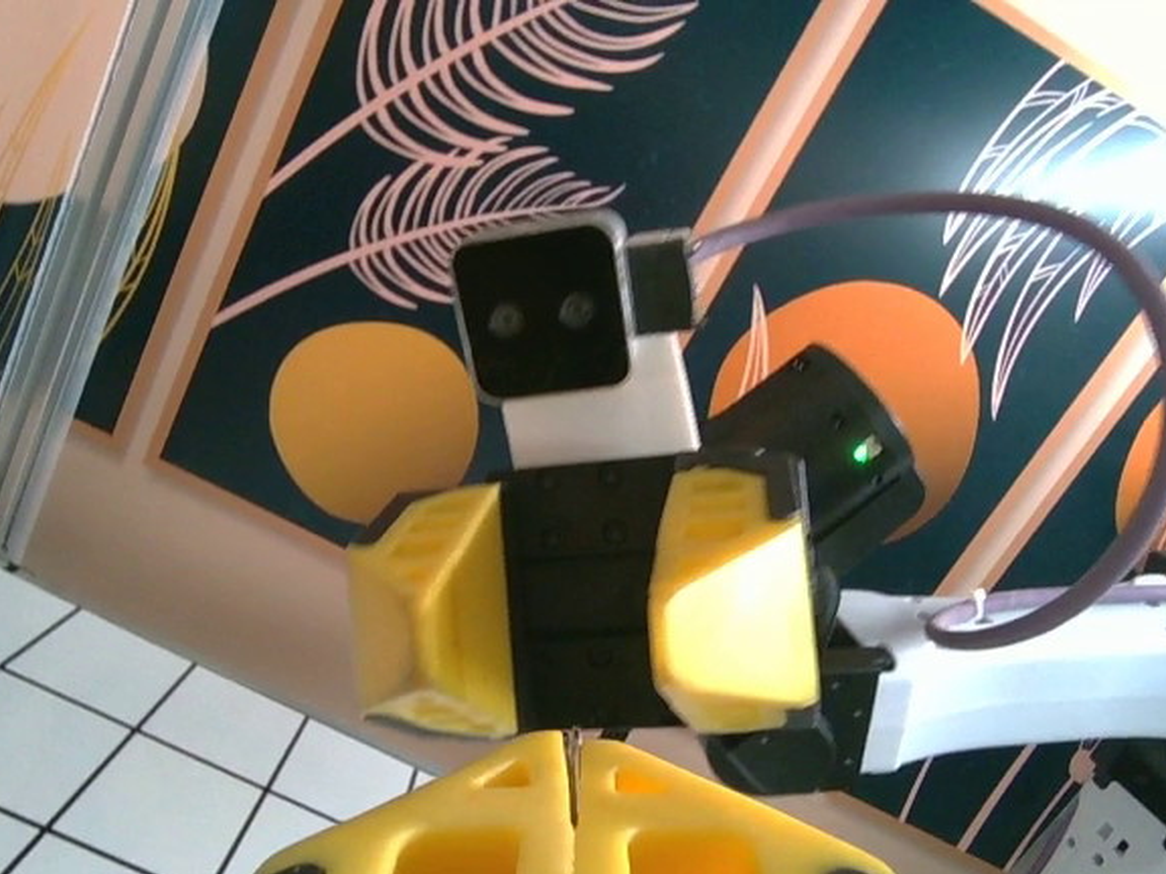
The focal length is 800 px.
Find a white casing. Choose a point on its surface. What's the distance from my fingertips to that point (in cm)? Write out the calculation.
Where the fingertips would meet: pixel (568, 781), depth ≈ 9.4 cm
White casing: pixel (644, 415), depth ≈ 20.5 cm
Ahead = object depth − fingertip depth = 20.5 − 9.4 = 11.1 cm
Right of the fingertips ≈ 2.1 cm
Down from the fingertips ≈ -5.3 cm
Straight-line distance = √(ahead² + right² + down²) = √(11.1² + 2.1² + (-5.3)²) = 12.5 cm
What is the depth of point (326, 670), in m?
0.74
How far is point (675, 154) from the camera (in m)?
0.61
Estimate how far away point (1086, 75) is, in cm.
58.9
